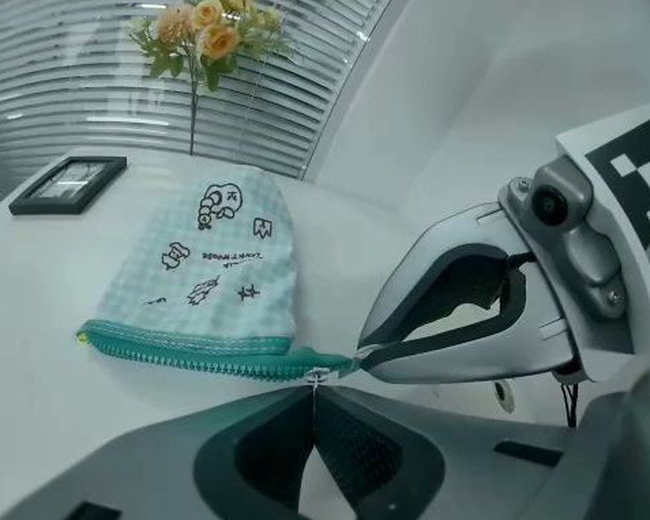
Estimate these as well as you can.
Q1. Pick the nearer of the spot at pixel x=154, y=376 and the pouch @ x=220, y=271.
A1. The spot at pixel x=154, y=376.

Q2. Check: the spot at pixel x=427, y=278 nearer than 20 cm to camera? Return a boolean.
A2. true

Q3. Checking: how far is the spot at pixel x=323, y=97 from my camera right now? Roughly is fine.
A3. Looks like 38 cm.

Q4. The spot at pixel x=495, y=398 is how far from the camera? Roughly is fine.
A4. Maybe 21 cm.

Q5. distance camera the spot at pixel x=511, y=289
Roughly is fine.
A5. Around 8 cm.

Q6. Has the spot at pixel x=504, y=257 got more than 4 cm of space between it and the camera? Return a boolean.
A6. true

